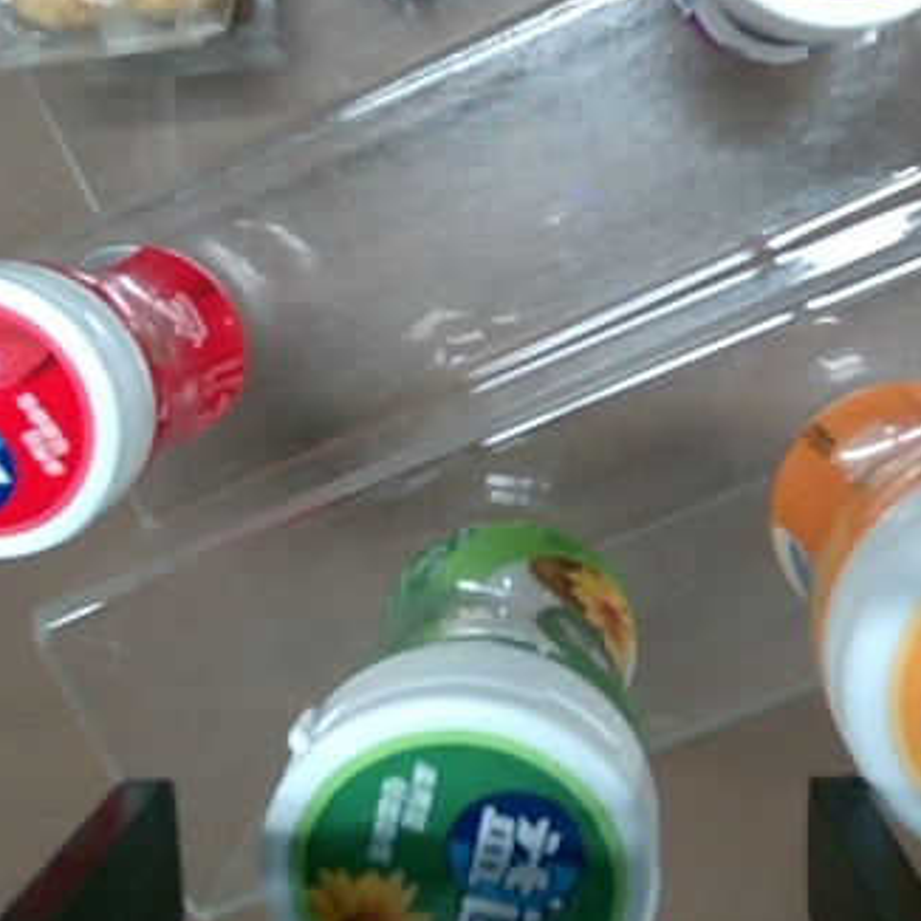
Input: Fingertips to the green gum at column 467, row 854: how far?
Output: 1.3 cm, roughly.
